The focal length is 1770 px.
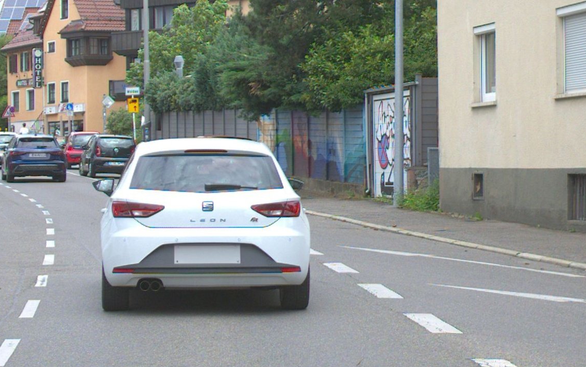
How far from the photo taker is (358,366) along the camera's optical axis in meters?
11.4

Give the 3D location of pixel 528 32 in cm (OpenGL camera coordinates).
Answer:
(398, 252, -2977)

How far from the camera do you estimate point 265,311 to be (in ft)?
49.3

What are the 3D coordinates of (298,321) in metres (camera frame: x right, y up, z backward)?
(0.04, -1.09, -14.18)

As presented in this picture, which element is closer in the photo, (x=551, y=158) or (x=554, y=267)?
(x=554, y=267)

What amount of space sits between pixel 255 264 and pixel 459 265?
7884 millimetres

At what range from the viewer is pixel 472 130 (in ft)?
107

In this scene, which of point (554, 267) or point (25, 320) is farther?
point (554, 267)

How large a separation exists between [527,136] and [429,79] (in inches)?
347

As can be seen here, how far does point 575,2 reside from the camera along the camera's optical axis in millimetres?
27714

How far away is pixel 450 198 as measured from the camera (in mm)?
34487

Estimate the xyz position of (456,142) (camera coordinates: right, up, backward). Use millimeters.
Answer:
(3109, 766, -33553)

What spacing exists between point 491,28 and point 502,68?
0.75 metres

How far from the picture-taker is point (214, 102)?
193ft

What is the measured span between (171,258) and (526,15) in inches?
680

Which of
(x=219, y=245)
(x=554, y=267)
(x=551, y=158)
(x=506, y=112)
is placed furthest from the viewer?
(x=506, y=112)

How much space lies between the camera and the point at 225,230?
13705 millimetres

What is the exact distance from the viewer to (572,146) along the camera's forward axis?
27930 mm

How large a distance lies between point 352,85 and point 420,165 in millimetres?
3877

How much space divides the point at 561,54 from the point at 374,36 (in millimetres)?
12753

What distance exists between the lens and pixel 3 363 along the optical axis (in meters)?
11.6

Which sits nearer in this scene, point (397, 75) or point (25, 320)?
point (25, 320)

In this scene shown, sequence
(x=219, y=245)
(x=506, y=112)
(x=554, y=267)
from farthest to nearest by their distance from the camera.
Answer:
(x=506, y=112)
(x=554, y=267)
(x=219, y=245)
